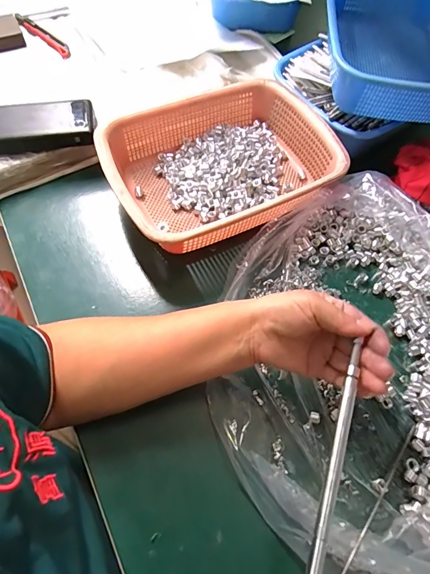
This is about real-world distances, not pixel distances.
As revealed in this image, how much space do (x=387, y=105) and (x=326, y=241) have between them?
0.20m

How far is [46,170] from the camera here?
510 millimetres

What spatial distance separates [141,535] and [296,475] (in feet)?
0.49

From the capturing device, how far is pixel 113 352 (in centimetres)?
34.5

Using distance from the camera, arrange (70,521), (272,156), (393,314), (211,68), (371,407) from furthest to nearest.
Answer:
(211,68) > (272,156) > (393,314) > (371,407) > (70,521)

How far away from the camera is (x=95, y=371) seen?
13.38 inches

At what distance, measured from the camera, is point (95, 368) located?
0.34 m

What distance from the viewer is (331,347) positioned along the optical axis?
36.3 centimetres

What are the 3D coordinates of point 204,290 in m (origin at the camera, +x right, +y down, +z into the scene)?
(-0.013, 0.004, 0.461)

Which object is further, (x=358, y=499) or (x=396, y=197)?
(x=396, y=197)

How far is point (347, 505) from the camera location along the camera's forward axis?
357 mm

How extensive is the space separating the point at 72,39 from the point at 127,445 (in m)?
0.74

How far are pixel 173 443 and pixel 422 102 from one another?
50.2 centimetres

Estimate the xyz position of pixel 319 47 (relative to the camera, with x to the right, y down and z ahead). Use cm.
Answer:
(17.0, -39.2, 57.6)

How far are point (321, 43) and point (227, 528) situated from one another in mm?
677

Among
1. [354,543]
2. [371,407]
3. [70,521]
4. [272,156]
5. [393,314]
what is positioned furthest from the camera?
[272,156]

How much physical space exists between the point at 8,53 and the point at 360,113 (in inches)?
23.61

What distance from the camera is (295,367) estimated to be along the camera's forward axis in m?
0.36

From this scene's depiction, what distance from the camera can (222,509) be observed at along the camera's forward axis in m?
0.37

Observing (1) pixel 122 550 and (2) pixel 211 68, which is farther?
(2) pixel 211 68

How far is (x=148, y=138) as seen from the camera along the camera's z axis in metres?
0.52

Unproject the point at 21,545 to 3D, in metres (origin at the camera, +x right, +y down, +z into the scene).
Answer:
(-0.098, 0.131, 0.205)

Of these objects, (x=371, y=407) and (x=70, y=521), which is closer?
(x=70, y=521)
